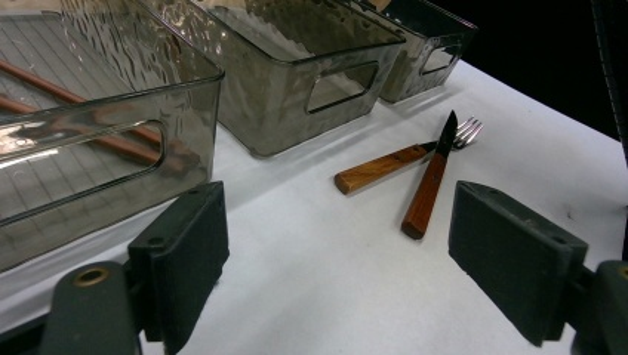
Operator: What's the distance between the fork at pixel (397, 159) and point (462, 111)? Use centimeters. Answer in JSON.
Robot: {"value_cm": 18.5}
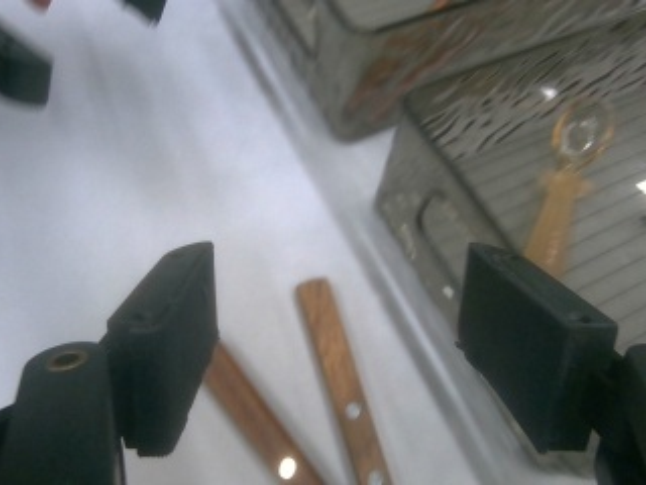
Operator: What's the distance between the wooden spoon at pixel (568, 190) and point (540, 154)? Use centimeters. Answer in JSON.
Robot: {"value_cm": 3.2}
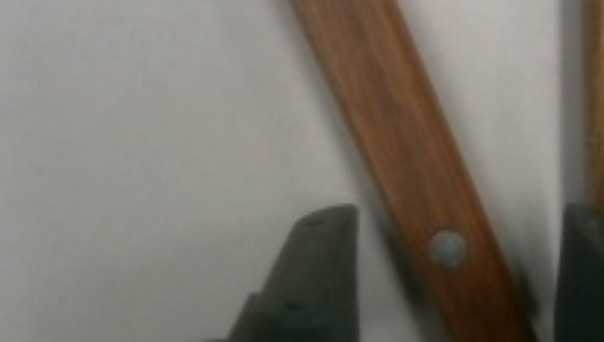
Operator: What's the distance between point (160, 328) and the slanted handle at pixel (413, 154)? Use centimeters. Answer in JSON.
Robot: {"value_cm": 5.3}
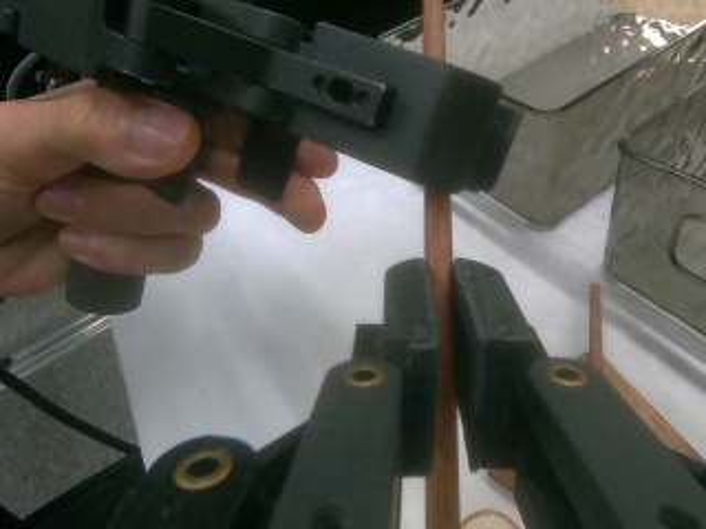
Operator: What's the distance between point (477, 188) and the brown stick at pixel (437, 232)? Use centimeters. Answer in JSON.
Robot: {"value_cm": 4.4}
